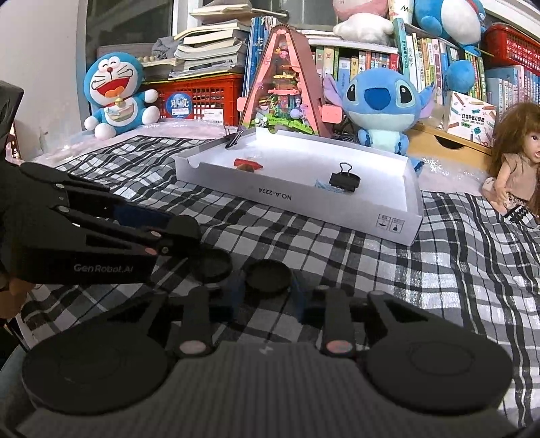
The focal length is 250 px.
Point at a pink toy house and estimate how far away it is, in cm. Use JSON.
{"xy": [286, 93], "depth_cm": 44.2}
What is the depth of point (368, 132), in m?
0.416
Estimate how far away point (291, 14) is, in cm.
66.8
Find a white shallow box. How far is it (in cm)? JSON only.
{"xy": [385, 207], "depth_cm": 21.6}
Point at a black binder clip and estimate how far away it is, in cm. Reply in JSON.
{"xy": [344, 180], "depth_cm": 30.5}
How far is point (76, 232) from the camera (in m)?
0.093
